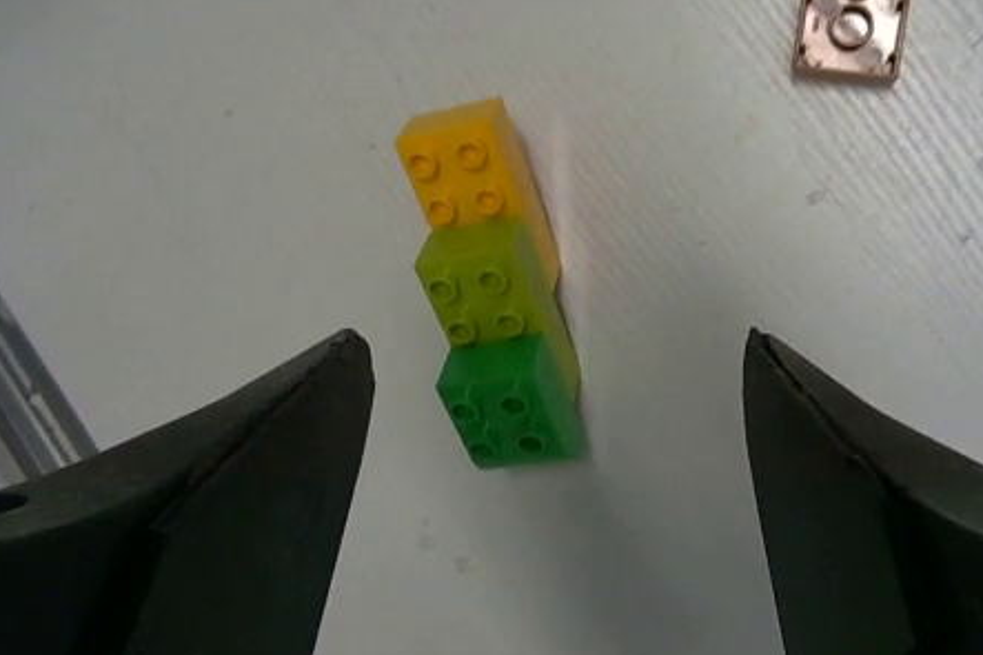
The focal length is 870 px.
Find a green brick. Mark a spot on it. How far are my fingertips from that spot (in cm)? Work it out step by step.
Where the fingertips would meet: at (556, 352), depth ~ 14.9 cm
Green brick: at (507, 396), depth ~ 25.5 cm
Ahead = object depth - fingertip depth = 25.5 - 14.9 = 10.6 cm
Right of the fingertips ~ -1.9 cm
Down from the fingertips ~ 2.5 cm
Straight-line distance = sqrt(ahead**2 + right**2 + down**2) = sqrt(10.6**2 + (-1.9)**2 + 2.5**2) = 11.1 cm
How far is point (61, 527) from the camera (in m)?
0.07
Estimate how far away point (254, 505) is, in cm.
9.9
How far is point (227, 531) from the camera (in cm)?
9.1
